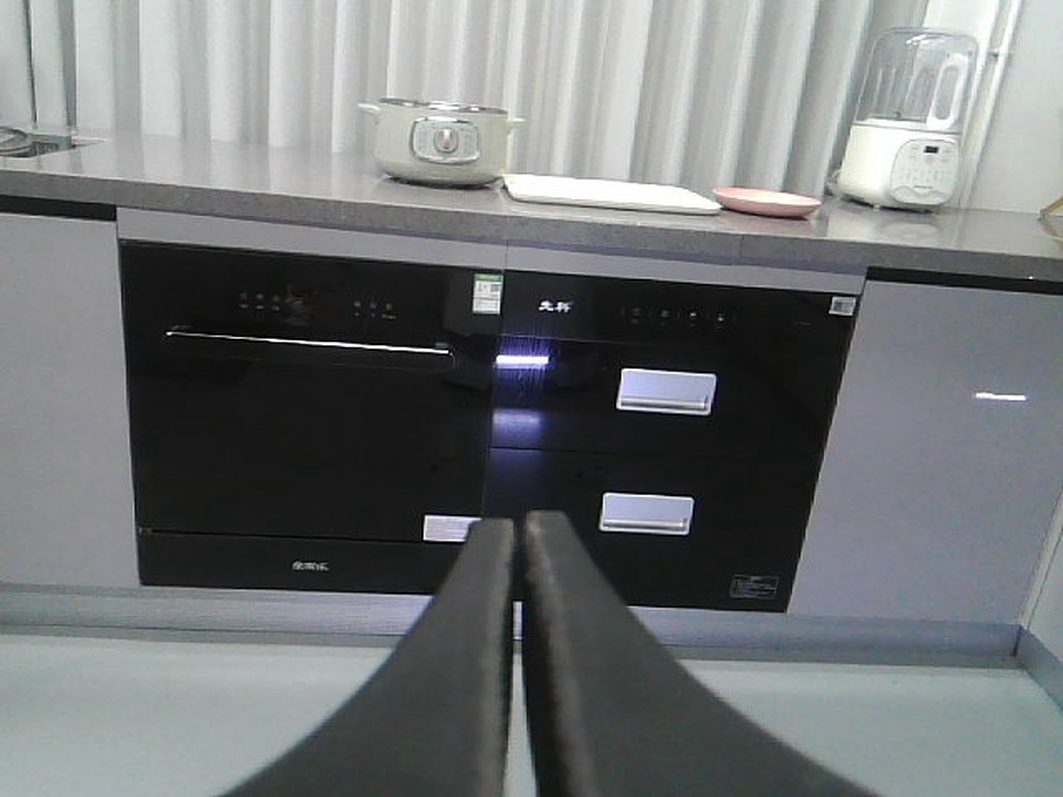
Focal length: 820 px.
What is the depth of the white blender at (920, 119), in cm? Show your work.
True size ≈ 22.8 cm
Edges: (857, 110), (963, 126)
Size in pixels = sqrt((963 - 857)^2 + (126 - 110)^2) = 107 px
Depth = focal length * true size / size in pixels = 820 * 22.8 / 107 = 174.7 cm
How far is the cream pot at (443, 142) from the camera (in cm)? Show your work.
True size ≈ 23.3 cm
Edges: (375, 137), (507, 148)
Size in pixels = sqrt((507 - 375)^2 + (148 - 137)^2) = 132 px
Depth = focal length * true size / size in pixels = 820 * 23.3 / 132 = 144.7 cm
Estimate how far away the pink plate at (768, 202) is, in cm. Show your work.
True size ≈ 17.5 cm
Edges: (714, 195), (814, 209)
Size in pixels = sqrt((814 - 714)^2 + (209 - 195)^2) = 101 px
Depth = focal length * true size / size in pixels = 820 * 17.5 / 101 = 142.1 cm
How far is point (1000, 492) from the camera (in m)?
1.481
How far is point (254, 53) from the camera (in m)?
1.804
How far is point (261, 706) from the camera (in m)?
1.350
